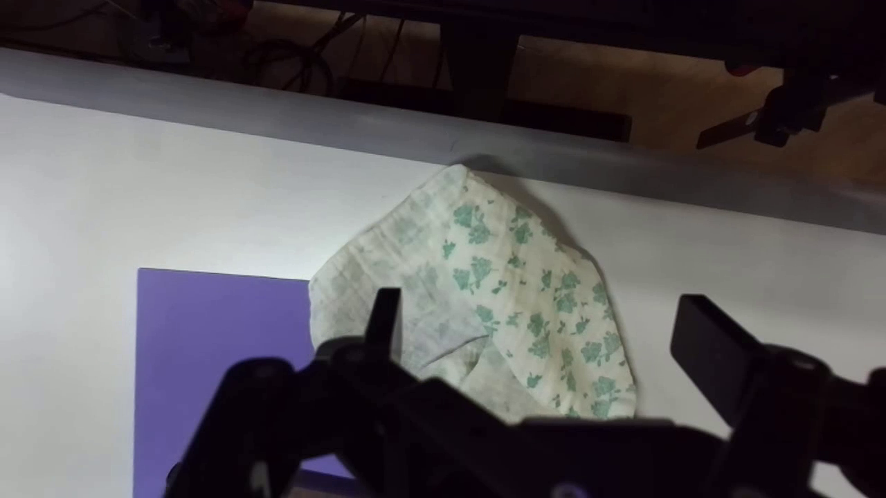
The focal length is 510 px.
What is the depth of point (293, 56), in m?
0.99
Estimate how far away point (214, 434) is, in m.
0.09
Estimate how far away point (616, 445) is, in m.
0.09
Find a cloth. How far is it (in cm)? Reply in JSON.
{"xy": [512, 329], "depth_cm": 29.9}
